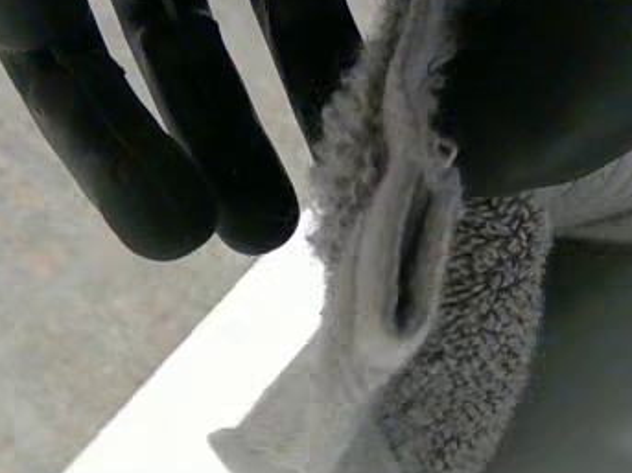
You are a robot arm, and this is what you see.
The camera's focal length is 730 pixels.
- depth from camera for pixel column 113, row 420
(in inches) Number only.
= 27.0
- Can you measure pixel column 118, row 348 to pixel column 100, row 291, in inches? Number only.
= 2.2
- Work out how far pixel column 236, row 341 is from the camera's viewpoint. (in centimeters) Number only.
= 56.5
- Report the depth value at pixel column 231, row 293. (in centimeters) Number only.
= 70.5
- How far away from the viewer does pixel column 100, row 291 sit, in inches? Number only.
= 26.7
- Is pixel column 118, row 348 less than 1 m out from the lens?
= yes
